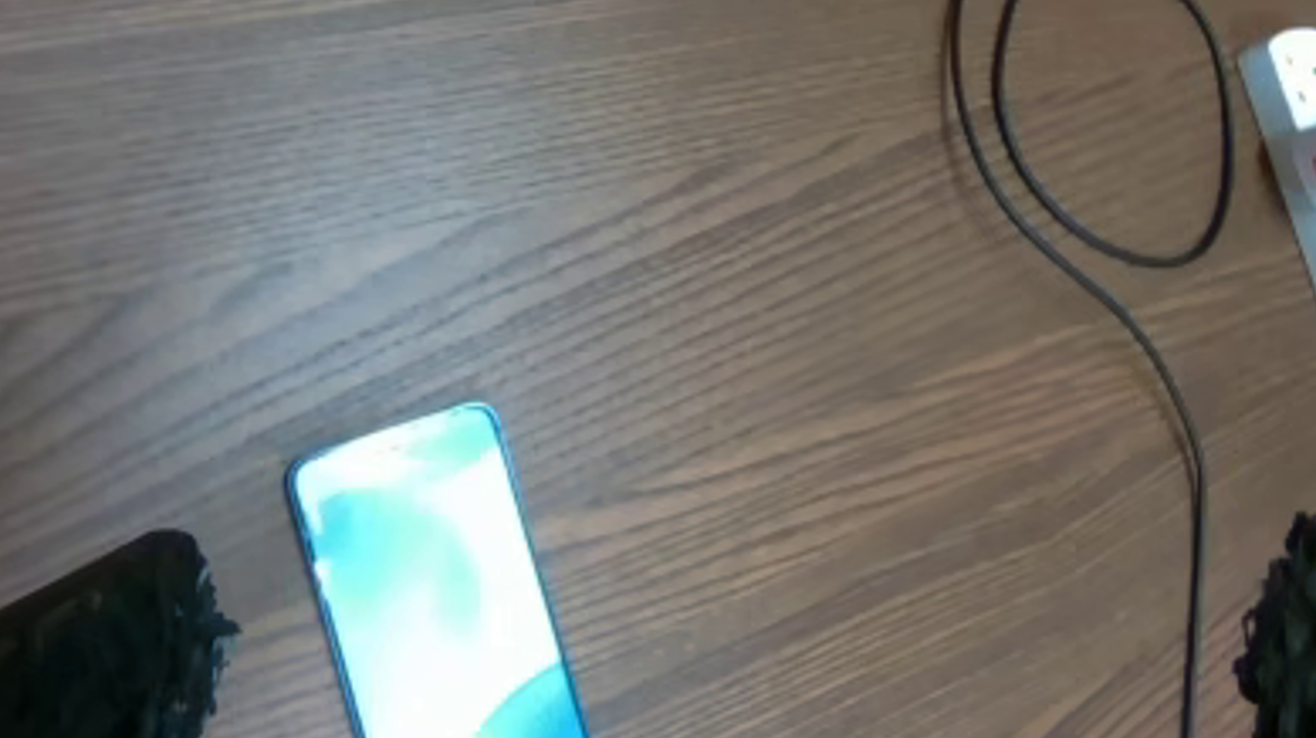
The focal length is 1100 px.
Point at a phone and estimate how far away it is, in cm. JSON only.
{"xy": [461, 695], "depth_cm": 39.2}
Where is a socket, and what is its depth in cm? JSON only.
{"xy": [1287, 69], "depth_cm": 64.1}
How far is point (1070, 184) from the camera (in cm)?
58.1
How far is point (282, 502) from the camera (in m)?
0.385
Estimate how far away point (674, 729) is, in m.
0.432
